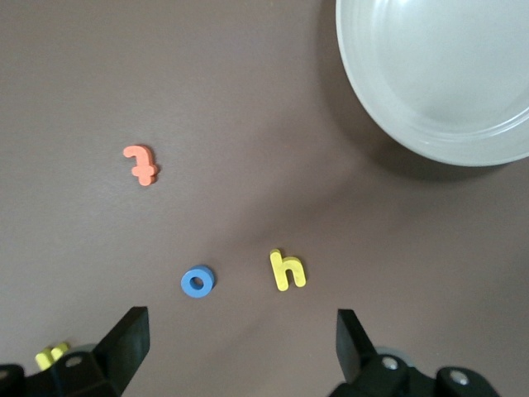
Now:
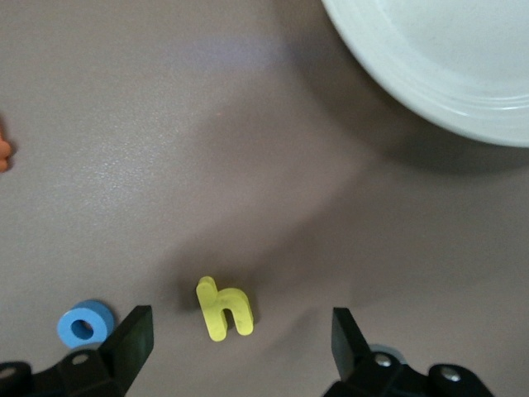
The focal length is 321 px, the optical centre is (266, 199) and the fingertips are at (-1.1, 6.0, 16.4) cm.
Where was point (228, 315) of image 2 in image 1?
[290, 273]
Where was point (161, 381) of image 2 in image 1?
[244, 319]
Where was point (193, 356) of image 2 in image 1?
[266, 301]
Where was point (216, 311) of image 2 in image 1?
[282, 270]
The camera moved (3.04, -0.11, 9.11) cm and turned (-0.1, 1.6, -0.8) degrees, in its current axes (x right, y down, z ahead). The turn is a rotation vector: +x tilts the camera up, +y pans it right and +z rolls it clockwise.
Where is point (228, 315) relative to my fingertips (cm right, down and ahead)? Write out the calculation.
Same point in image 1: (290, 273)
Lens distortion: small
Corrected for the turn = (290, 273) rotated by (0.1, -1.6, 0.8) degrees = (280, 273)
Parallax in x = 280 - 228 = 52 px
Pixels from centre = 280 - 266 = 14 px
Depth = (focal length · move right - pixels from centre · move ahead) / parallax = (321 · 3.04 - 14 · 9.11) / 52 = (975.84 - 127.54) / 52 = 848.3 / 52 = 16.3 cm
Right of the camera = (x - centre x) · depth / focal length = (228 - 266) · 16.3 / 321 = -1.9 cm
Down from the camera = (y - centre y) · depth / focal length = (315 - 199) · 16.3 / 321 = 5.9 cm
From the fingertips = (right, down, depth) - fingertips = (-1.9, 5.9, 16.3) - (-1.1, 6.0, 16.4) = (-0.8, -0.1, -0.1) cm
Between the fingers? yes
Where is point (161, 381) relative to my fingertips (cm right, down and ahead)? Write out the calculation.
Same point in image 1: (244, 319)
Lens distortion: small
Corrected for the turn = (244, 319) rotated by (0.1, -1.6, 0.8) degrees = (233, 318)
Parallax in x = 233 - 161 = 72 px
Pixels from centre = 233 - 266 = -33 px
Depth = (focal length · move right - pixels from centre · move ahead) / parallax = (321 · 3.04 - (-33) · 9.11) / 72 = (975.84 - (-300.63)) / 72 = 1276.47 / 72 = 17.7 cm
Right of the camera = (x - centre x) · depth / focal length = (161 - 266) · 17.7 / 321 = -5.8 cm
Down from the camera = (y - centre y) · depth / focal length = (381 - 199) · 17.7 / 321 = 10.0 cm
From the fingertips = (right, down, depth) - fingertips = (-5.8, 10.0, 17.7) - (-1.1, 6.0, 16.4) = (-4.7, 4.0, 1.3) cm
Between the fingers? no
